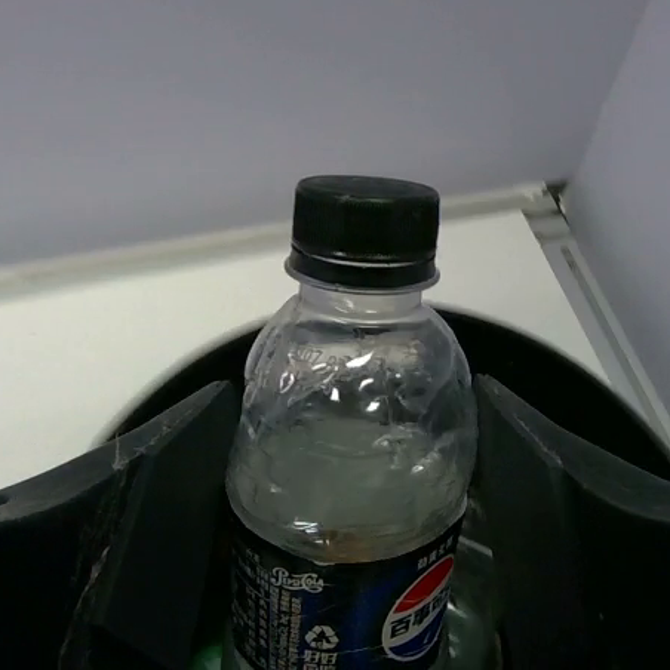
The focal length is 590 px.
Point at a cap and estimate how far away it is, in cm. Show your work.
Position in the image: (362, 229)
Edge pixels: (294, 226), (435, 238)
Size in pixels = √((435 - 294)² + (238 - 226)²) = 142 px
Physical size ≈ 3.1 cm
Depth = focal length × physical size / size in pixels = 590 × 3.1 / 142 = 12.9 cm
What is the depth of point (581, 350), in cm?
48.2
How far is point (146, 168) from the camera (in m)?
0.453
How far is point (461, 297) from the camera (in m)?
0.509
